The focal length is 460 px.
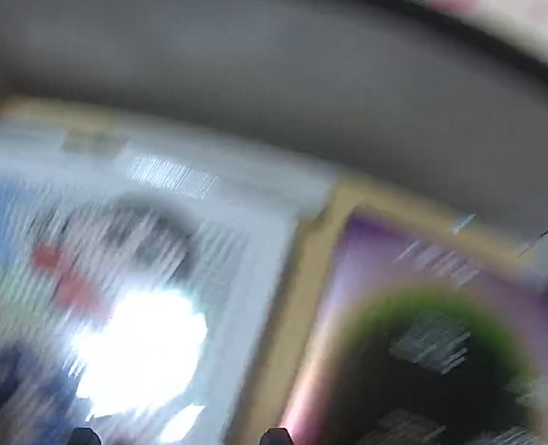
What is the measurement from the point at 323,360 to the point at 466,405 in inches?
1.94

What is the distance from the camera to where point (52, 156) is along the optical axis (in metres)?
0.16

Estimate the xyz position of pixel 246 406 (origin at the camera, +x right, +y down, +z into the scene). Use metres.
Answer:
(-0.007, 0.052, 0.124)

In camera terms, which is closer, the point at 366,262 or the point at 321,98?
the point at 366,262

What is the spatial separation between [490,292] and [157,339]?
11.1 centimetres

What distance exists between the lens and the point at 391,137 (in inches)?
7.08

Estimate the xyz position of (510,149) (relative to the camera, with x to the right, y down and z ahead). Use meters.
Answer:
(0.091, -0.032, 0.161)

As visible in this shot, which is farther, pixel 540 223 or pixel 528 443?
pixel 540 223

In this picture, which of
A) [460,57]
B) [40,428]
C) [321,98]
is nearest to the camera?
[40,428]

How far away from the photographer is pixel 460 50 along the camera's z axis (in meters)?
0.14

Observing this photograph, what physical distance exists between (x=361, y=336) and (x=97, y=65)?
6.12 inches

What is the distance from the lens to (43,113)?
0.18 metres

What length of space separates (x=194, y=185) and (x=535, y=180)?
0.440ft

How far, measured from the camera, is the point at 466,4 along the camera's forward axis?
268 mm

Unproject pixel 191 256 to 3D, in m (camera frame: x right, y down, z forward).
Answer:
(-0.026, 0.011, 0.141)

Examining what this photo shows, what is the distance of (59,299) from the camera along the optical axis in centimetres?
13.2

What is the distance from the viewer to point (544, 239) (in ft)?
0.63

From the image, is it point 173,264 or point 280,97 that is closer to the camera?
point 173,264

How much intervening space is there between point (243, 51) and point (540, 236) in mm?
151

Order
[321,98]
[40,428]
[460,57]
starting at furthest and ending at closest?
[321,98], [460,57], [40,428]

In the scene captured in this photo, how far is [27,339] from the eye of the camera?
12.5 centimetres

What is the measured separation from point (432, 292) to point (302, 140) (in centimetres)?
8.6

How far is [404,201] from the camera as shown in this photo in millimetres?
179
